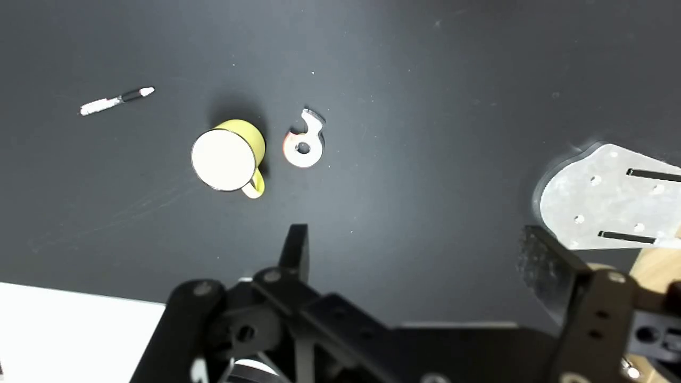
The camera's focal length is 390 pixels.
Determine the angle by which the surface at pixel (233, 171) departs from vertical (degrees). 89 degrees
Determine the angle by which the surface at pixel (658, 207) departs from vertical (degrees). 90 degrees
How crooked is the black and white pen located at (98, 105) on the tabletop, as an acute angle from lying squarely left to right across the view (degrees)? 16 degrees
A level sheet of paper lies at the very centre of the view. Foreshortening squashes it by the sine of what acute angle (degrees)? 66 degrees
